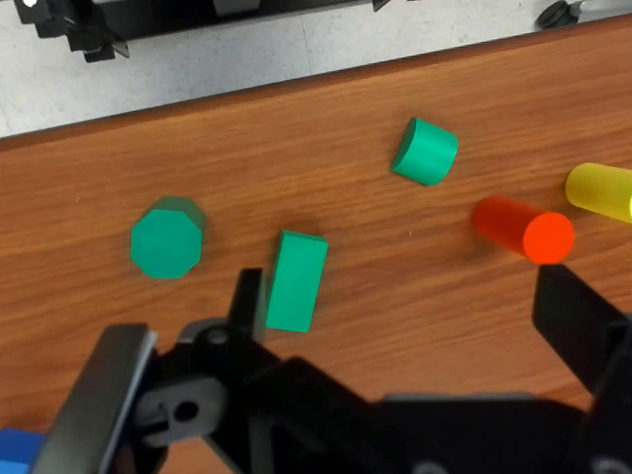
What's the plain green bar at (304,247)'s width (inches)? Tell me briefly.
The physical width of the plain green bar at (304,247) comes out to 1.2 in.

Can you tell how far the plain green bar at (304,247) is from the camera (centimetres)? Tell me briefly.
The distance from the camera to the plain green bar at (304,247) is 31.3 cm.

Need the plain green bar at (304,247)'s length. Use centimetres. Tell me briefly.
Along its longest axis, the plain green bar at (304,247) measures 6.4 cm.

